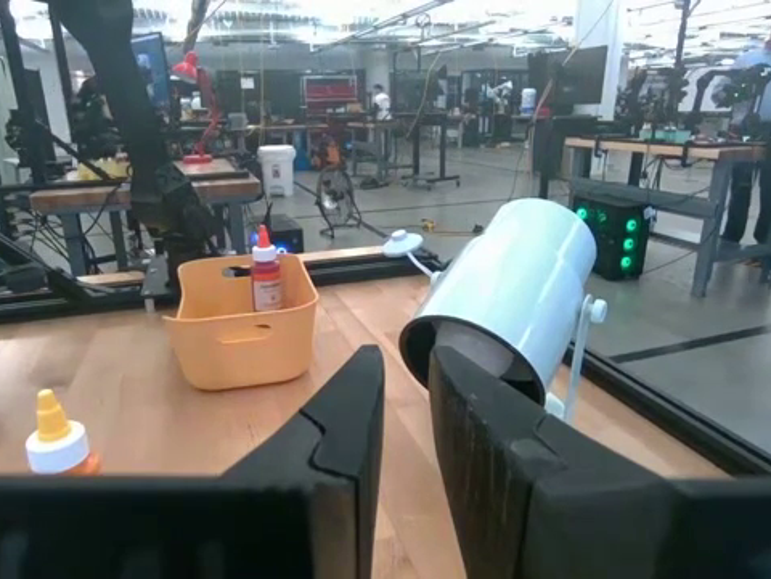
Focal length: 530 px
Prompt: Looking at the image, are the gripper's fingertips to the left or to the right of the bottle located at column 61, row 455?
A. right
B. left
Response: A. right

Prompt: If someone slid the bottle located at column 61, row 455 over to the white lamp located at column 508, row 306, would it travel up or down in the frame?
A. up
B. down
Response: A. up

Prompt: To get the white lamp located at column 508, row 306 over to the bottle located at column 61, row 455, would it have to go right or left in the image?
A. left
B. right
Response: A. left

